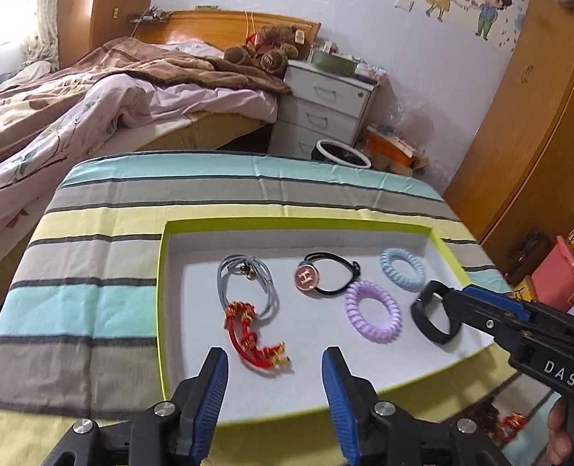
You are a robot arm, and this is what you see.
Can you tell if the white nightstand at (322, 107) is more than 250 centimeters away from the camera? nope
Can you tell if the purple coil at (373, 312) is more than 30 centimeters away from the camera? nope
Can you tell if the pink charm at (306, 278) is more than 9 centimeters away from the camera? yep
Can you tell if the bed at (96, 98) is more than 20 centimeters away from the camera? yep
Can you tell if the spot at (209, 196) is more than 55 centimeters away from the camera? nope
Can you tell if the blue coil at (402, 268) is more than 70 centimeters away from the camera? nope
